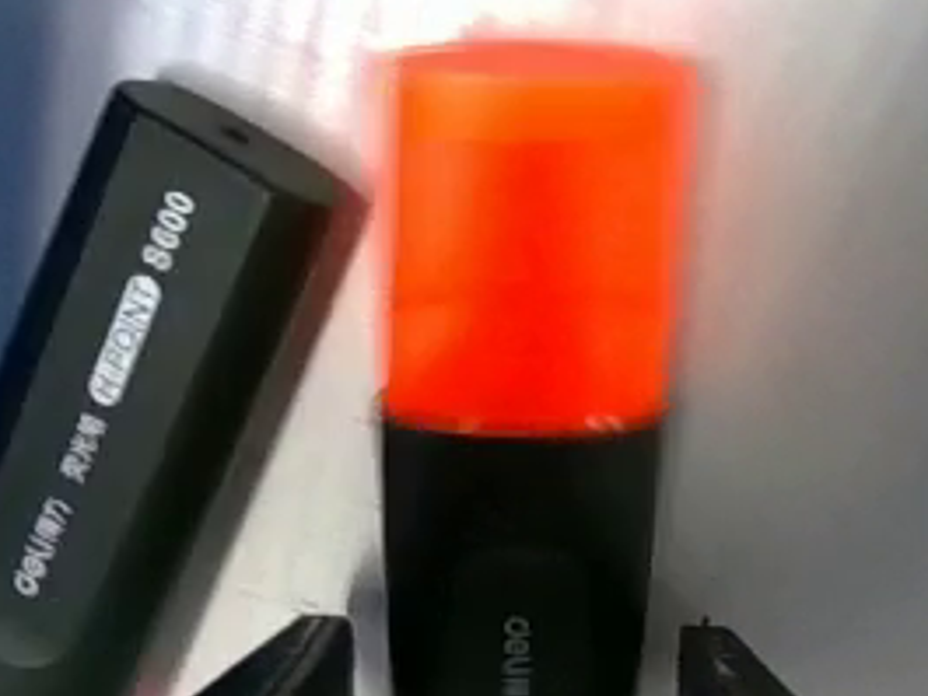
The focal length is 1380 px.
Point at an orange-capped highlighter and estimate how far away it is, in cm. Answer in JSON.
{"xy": [541, 155], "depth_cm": 11.4}
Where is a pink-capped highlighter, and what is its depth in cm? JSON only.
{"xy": [169, 302], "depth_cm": 12.9}
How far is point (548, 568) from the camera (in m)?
0.134
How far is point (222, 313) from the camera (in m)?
0.129
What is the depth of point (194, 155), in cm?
12.3
